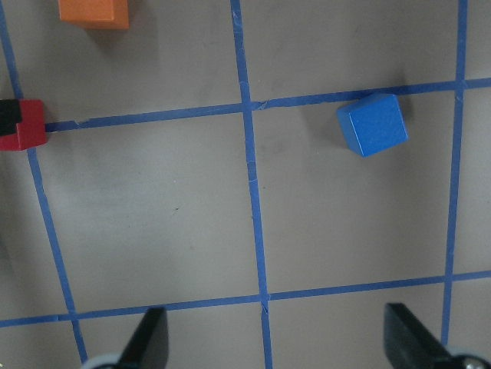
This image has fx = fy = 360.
Work out where to send the fingers, relative to themselves, to reach the blue block at pixel (372, 122).
Answer:
11.1 centimeters right, 9.7 centimeters up and 20.5 centimeters forward
what in-plane offset gets the end effector aligned with the red block at pixel (31, 130) in the wrist cam view
Answer:
23.7 centimeters left and 9.0 centimeters up
How far is the red block at pixel (31, 130) in front of your fingers, counting only the direction they point?
Answer:
22.2 centimeters
